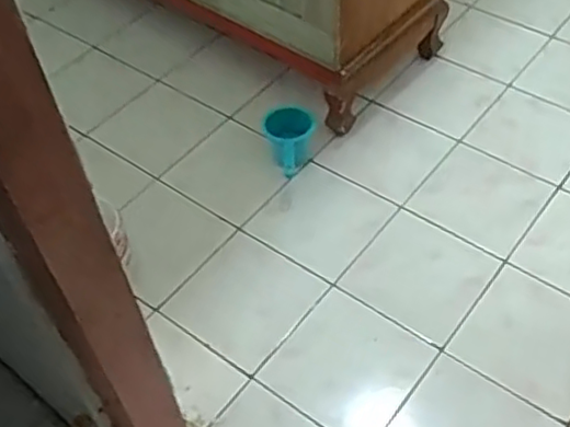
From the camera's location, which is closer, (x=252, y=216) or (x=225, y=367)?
(x=225, y=367)

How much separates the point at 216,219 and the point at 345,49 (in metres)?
0.57

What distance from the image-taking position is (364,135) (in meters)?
2.19

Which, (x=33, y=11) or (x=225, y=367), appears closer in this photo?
(x=225, y=367)

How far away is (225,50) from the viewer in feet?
7.55

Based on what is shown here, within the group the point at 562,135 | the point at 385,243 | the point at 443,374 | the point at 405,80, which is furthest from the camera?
the point at 405,80

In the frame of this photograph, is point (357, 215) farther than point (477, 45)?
No

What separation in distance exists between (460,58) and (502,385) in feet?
3.97

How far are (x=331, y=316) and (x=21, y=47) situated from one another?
3.671 ft

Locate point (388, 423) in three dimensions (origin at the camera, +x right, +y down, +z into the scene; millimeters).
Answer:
(222, 449, 1509)

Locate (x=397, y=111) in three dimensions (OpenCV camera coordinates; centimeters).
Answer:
(34.8, -31.8, 218.4)

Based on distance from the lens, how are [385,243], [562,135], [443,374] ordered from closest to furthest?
[443,374] < [385,243] < [562,135]

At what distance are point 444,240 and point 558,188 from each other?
1.330 ft

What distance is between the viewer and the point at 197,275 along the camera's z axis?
181.4cm

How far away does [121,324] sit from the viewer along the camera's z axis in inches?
42.50

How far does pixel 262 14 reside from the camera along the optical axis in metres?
2.03

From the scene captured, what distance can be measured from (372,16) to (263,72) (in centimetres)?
49.3

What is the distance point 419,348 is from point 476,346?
0.14 metres

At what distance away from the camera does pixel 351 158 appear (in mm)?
2166

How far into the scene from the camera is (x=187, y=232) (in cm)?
187.7

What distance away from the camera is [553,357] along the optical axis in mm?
1614

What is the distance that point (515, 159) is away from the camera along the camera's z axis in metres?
2.00

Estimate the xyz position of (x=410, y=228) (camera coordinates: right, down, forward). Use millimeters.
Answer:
(317, 37, 1780)
